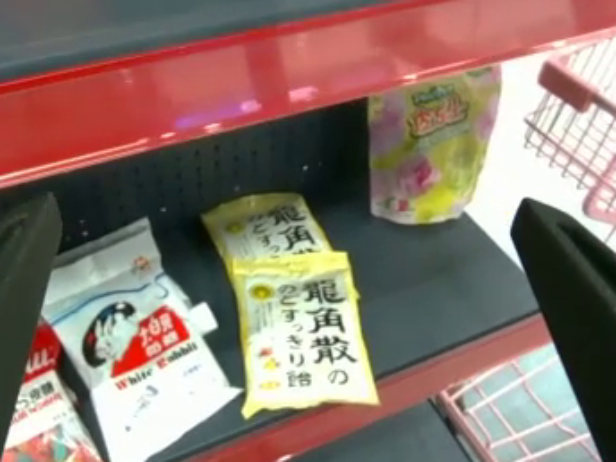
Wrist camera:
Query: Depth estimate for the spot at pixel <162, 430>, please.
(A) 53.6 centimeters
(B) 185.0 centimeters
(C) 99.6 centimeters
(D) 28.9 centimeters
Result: A
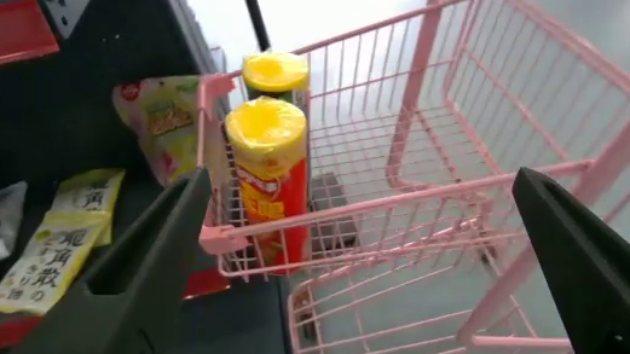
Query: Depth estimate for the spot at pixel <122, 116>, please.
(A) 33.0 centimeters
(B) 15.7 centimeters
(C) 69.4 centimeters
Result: C
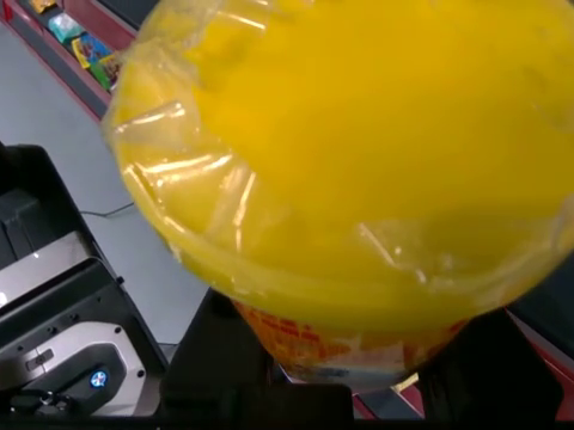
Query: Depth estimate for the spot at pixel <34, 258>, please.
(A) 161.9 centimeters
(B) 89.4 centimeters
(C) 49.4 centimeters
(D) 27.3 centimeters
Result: C
